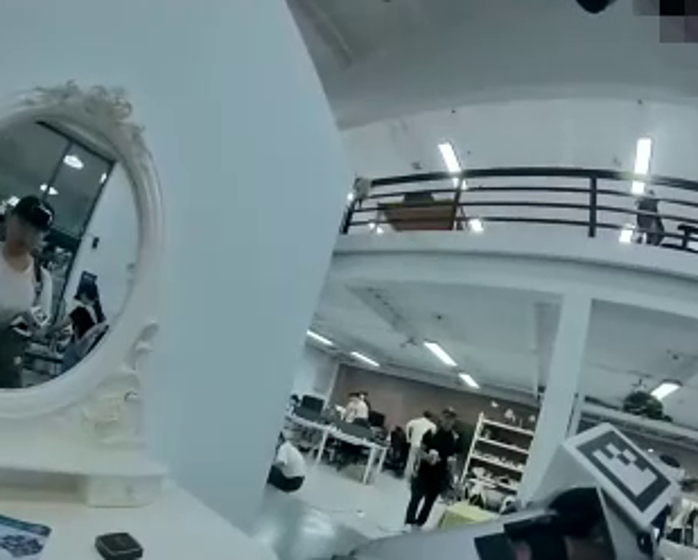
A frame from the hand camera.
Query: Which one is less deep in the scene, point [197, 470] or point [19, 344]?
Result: point [19, 344]
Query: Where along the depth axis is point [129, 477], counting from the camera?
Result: about 0.549 m
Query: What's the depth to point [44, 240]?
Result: about 0.588 m
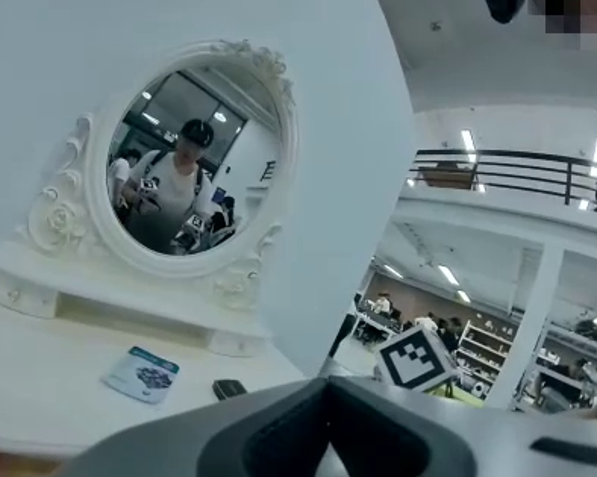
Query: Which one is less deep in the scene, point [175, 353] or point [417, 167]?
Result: point [175, 353]
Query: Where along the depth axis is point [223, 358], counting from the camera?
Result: about 0.580 m
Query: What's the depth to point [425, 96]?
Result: about 3.628 m
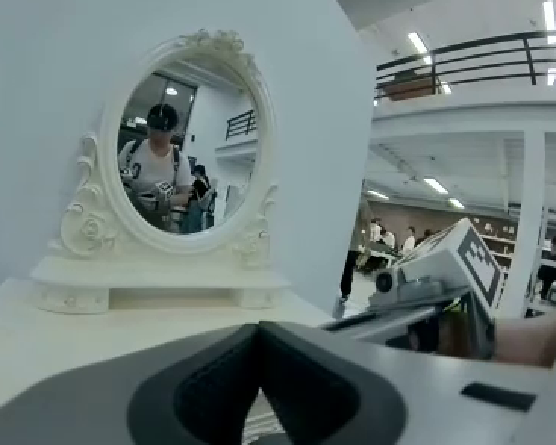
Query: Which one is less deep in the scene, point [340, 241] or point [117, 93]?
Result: point [117, 93]
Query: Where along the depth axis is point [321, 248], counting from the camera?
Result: about 1.067 m
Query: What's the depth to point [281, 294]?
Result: about 0.775 m
